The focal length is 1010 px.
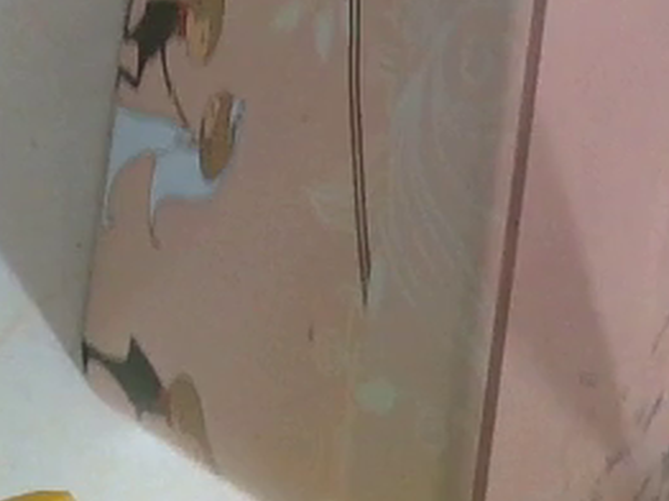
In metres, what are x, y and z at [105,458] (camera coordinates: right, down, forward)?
(-0.034, 0.031, 0.156)

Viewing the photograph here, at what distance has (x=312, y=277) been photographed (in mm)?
102

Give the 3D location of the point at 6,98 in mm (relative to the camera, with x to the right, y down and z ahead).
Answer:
(-45, -21, 140)

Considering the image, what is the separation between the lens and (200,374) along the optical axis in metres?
0.12

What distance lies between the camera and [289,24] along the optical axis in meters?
0.11

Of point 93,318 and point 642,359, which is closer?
point 642,359

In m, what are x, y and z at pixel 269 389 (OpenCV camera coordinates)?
(-0.007, 0.014, 0.108)

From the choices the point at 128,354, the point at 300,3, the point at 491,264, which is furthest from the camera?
the point at 128,354

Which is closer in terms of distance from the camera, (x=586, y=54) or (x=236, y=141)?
(x=586, y=54)

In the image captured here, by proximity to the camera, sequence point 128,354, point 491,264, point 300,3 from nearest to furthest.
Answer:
1. point 491,264
2. point 300,3
3. point 128,354

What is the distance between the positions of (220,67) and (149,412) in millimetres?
45

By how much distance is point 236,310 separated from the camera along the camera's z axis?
11.5cm

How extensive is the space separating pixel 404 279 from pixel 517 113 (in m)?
0.02

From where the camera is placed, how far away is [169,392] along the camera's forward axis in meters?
0.13

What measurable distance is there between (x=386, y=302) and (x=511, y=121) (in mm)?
21

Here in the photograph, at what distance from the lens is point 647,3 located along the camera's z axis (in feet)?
0.29

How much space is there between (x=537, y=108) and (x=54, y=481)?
0.10 metres

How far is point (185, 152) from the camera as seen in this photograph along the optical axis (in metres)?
0.13

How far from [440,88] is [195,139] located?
0.153 feet

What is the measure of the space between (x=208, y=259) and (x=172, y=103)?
0.02m

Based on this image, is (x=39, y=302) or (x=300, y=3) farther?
(x=39, y=302)

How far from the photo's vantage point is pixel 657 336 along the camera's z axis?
95 millimetres

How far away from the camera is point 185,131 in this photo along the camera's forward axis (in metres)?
0.13
